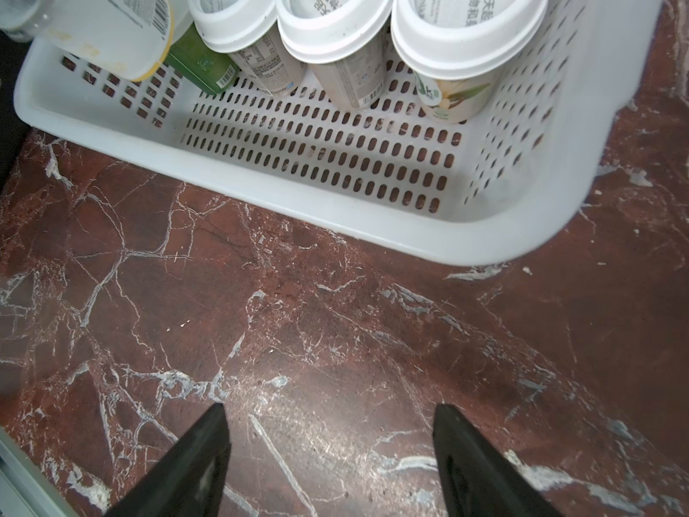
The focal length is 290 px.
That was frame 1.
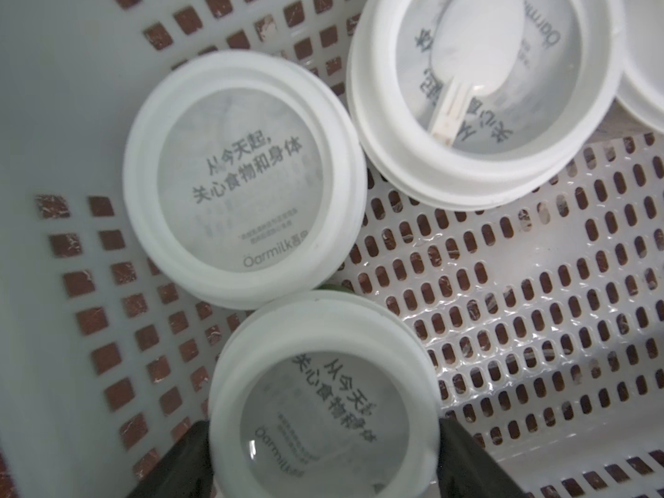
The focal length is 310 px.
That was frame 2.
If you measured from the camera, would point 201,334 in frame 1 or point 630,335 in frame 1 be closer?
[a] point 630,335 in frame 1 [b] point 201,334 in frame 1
[a]

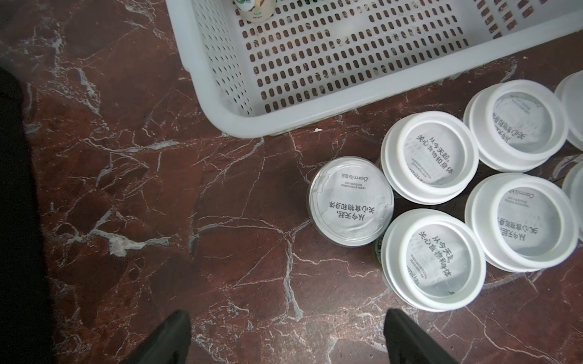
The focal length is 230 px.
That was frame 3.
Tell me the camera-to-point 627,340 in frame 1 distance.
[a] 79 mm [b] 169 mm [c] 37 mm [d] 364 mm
[b]

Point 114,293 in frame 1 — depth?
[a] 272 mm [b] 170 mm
[a]

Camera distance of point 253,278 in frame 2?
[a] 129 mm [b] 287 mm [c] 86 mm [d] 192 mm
[c]

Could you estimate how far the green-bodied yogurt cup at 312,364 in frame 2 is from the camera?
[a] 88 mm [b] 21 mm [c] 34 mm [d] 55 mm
[a]

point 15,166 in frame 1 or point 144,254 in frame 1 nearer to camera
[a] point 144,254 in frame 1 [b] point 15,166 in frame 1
[a]

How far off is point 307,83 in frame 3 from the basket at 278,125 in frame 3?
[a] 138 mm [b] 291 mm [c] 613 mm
[a]

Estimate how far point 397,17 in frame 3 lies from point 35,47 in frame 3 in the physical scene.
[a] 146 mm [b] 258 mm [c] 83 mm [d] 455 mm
[d]

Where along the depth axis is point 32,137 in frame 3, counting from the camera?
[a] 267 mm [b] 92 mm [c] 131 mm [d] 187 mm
[a]

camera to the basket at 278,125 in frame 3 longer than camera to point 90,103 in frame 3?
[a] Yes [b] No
[b]

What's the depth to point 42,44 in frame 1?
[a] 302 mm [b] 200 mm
[b]

